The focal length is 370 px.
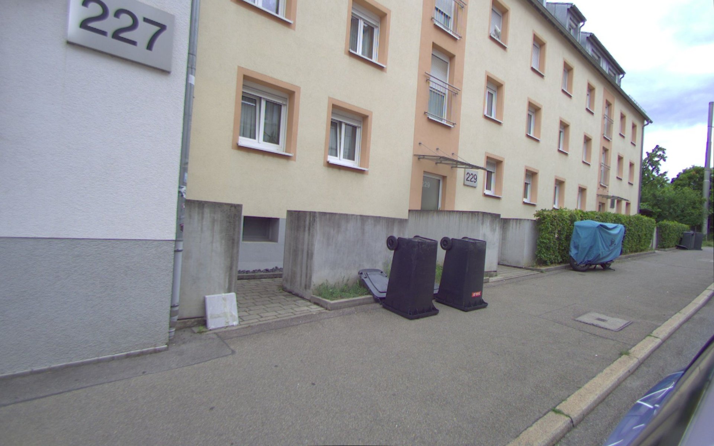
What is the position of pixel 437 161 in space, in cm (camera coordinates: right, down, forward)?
(249, -161, 1077)

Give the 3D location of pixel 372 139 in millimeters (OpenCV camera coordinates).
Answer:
(500, -1887, 9166)

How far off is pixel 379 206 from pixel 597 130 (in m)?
16.6

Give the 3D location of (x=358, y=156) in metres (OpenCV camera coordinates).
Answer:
(0.16, -1.51, 9.24)

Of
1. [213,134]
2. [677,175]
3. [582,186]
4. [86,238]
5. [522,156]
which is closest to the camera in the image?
[86,238]

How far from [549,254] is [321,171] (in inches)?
252

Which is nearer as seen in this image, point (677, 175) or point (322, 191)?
point (322, 191)

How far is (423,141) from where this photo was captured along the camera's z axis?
1043 centimetres

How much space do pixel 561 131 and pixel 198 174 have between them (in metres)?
17.3

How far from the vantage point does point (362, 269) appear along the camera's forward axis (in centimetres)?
582

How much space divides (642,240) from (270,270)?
667 inches

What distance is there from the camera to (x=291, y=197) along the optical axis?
25.5ft

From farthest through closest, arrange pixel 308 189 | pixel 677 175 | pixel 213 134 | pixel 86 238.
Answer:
pixel 677 175 > pixel 308 189 > pixel 213 134 > pixel 86 238

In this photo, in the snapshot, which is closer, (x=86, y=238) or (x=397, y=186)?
(x=86, y=238)

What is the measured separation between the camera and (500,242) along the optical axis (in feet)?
27.3

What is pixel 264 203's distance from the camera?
24.0ft

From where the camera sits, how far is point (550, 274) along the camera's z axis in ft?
29.2

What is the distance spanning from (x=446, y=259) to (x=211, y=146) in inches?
178

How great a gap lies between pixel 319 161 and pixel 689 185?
3428 cm

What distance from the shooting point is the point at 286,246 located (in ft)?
19.4

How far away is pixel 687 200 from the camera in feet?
92.7

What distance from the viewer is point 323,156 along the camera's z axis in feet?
27.1

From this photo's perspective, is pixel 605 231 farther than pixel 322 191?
Yes
